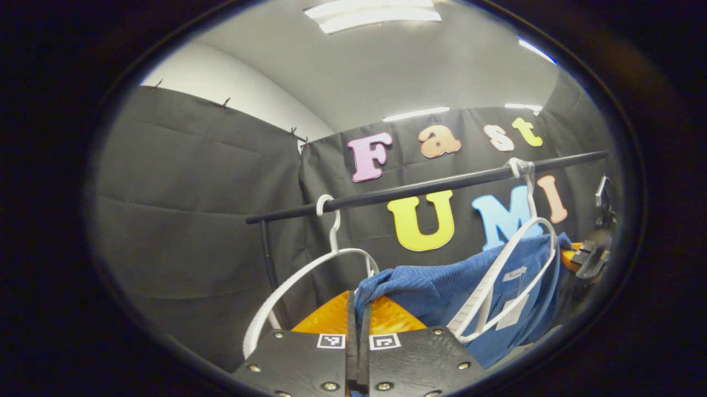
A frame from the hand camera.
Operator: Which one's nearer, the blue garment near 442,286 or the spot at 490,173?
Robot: The blue garment near 442,286, it seems.
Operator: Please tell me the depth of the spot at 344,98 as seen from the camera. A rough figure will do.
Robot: Looks like 204 centimeters.
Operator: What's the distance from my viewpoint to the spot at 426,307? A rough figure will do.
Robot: Roughly 13 centimeters.
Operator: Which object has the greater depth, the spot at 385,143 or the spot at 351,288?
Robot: Probably the spot at 385,143.
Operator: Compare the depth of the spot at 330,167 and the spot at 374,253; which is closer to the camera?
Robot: the spot at 374,253
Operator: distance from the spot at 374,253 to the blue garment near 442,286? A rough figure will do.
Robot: roughly 72 centimeters
